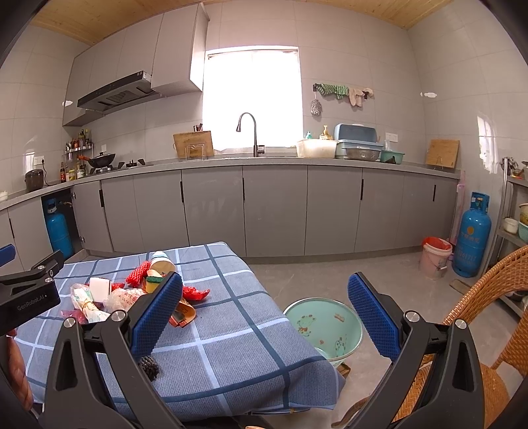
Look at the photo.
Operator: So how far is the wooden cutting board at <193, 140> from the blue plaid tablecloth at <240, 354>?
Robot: About 1714 mm.
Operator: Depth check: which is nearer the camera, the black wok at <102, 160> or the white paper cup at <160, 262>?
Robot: The closer one is the white paper cup.
